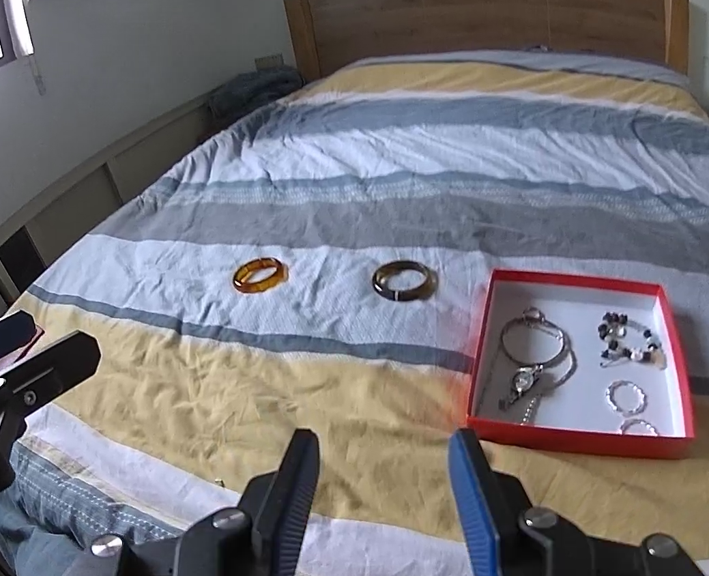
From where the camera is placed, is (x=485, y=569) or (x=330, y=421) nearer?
(x=485, y=569)

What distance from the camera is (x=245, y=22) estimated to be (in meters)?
1.845

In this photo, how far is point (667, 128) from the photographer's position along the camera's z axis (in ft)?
2.980

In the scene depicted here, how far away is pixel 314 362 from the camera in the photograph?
435 millimetres

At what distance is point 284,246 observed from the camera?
64.5 centimetres

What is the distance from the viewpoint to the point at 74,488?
1.063 feet

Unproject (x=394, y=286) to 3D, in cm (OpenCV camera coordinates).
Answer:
(4.8, -0.2, 51.1)

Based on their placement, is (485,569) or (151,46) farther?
(151,46)

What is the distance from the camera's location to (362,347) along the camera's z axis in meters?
0.442

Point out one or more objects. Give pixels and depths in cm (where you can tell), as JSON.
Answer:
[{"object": "beaded bracelet", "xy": [629, 340]}, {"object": "watch", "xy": [530, 358], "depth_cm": 38.9}, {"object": "amber bangle", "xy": [261, 277]}, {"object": "red tray", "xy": [576, 440], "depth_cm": 28.3}, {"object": "dark brownish bangle", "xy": [402, 280]}]

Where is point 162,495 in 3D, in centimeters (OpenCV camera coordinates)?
(-18.6, 18.9, 33.1)

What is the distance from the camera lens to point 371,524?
0.282m

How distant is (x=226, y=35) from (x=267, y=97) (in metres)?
0.552

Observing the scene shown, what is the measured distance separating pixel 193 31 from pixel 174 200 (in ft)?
4.714

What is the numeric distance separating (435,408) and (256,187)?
2.205ft

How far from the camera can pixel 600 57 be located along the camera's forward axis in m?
1.259

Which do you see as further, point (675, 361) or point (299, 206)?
point (299, 206)

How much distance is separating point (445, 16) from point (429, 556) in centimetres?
193.4
